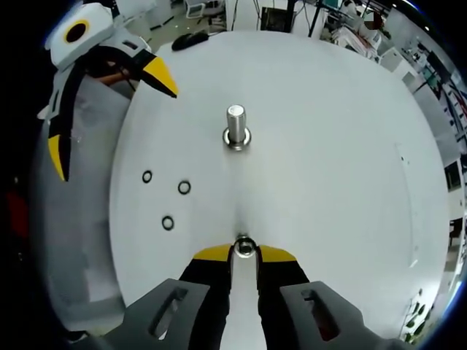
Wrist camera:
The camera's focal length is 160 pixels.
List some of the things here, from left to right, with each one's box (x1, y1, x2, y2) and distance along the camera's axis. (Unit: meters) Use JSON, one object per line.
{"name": "silver metal bolt", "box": [223, 105, 251, 151], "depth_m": 0.177}
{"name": "silver metal bolt", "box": [234, 236, 255, 258], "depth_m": 0.126}

